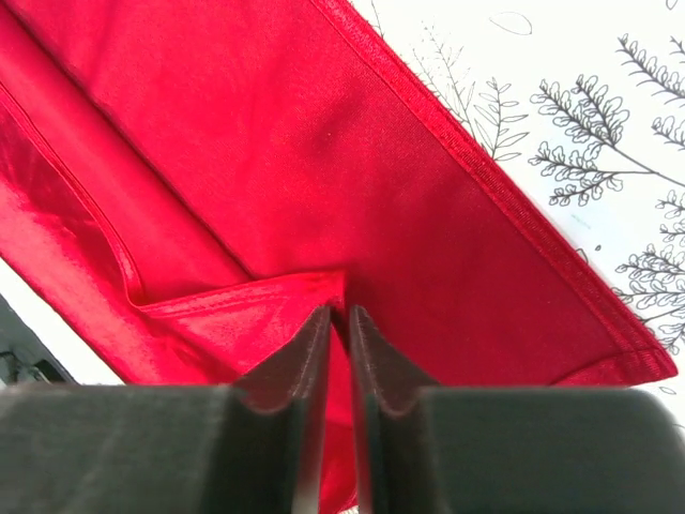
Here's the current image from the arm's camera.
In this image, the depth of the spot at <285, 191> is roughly 162 millimeters.
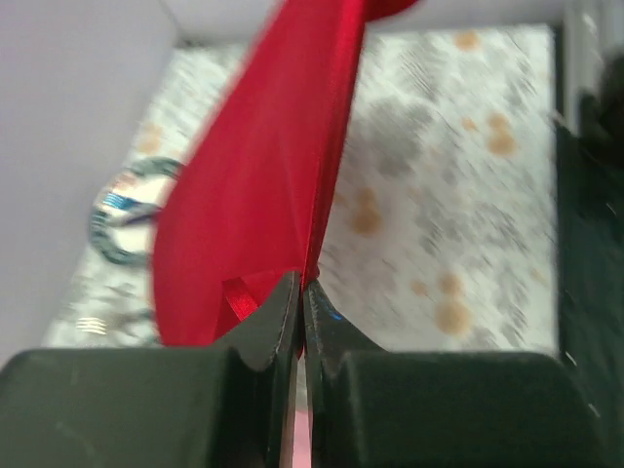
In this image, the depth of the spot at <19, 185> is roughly 543 millimeters.
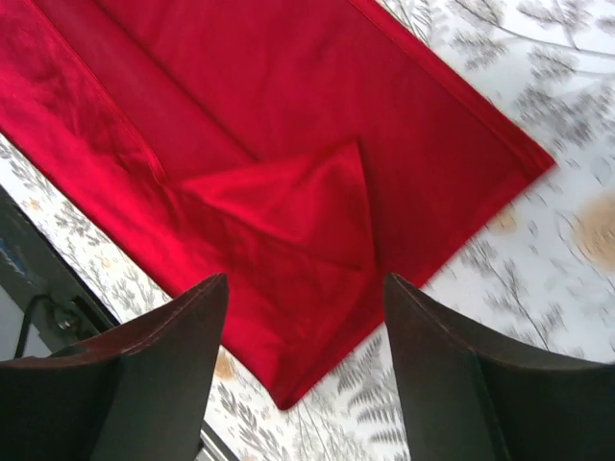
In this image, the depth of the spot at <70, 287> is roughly 377 millimeters.
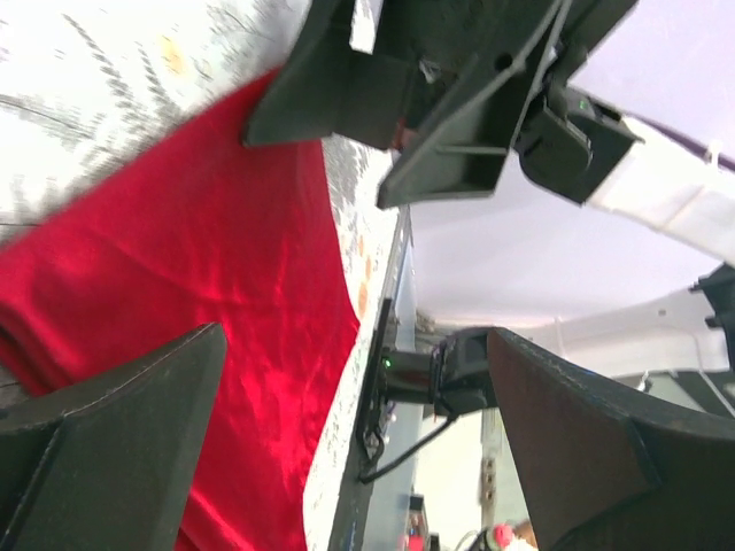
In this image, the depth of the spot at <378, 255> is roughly 531 millimeters.
